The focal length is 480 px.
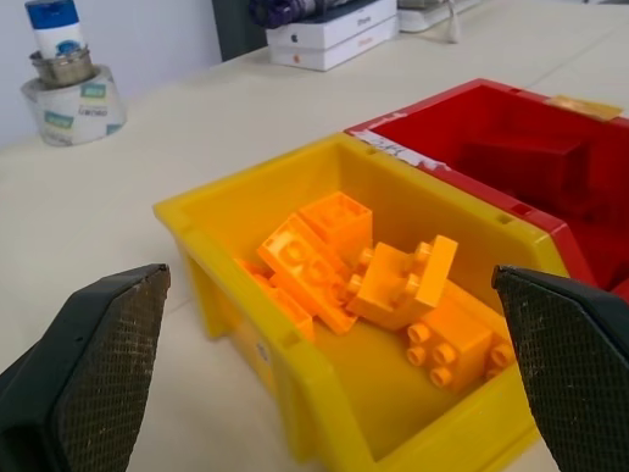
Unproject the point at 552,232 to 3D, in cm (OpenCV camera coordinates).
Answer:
(9.4, -0.1, 19.6)

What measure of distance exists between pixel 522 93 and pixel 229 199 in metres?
0.197

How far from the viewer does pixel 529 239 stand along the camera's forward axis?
0.194 meters

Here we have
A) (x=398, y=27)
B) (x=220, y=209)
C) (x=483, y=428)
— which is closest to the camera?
(x=483, y=428)

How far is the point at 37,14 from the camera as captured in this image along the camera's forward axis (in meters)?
0.445

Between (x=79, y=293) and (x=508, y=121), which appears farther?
(x=508, y=121)

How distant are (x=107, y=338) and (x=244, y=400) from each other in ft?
0.548

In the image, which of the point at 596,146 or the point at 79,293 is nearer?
the point at 79,293

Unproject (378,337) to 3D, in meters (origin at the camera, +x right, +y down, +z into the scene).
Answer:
(0.032, 0.051, 0.246)

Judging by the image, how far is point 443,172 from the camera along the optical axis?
23.9 cm

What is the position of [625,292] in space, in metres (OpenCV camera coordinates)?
(0.128, 0.023, 0.204)

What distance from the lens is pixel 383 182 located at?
0.255m

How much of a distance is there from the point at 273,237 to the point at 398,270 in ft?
0.220

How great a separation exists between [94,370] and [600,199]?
0.293 metres

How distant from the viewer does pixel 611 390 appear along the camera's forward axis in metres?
0.068

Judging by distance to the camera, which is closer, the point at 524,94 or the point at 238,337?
the point at 238,337

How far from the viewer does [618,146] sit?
268 millimetres

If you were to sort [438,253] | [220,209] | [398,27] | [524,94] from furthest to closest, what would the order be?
[398,27], [524,94], [220,209], [438,253]

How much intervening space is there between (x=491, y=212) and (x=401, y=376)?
8.5 centimetres

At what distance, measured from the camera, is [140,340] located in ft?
0.275

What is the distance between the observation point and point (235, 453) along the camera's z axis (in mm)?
203

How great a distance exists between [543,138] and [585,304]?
252mm

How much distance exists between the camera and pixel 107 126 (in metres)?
0.505
